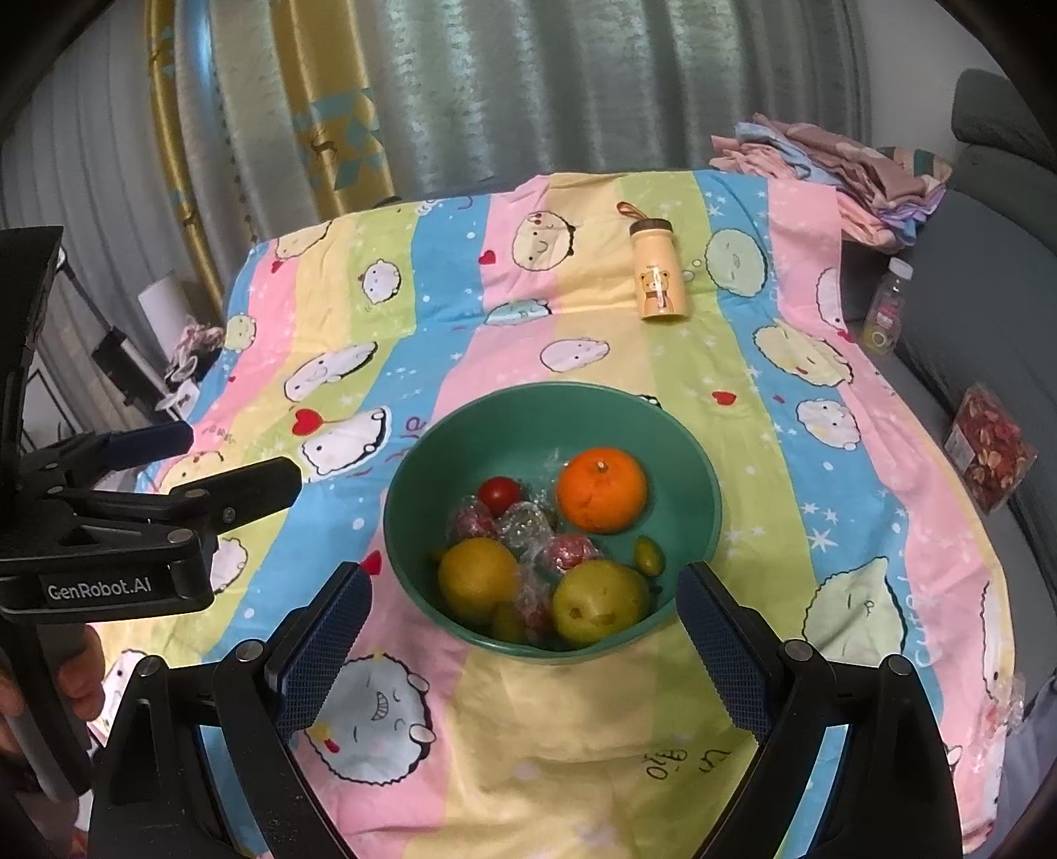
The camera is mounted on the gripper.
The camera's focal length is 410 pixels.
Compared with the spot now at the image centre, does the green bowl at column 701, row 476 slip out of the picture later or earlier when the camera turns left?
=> Earlier.
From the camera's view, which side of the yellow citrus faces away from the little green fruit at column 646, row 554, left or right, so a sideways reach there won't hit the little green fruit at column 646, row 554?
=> Left.
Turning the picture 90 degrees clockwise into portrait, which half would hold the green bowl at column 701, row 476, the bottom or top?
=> Bottom.
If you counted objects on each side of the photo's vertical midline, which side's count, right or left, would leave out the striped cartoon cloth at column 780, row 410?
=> Left.
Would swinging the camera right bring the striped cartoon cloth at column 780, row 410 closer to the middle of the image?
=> Yes.
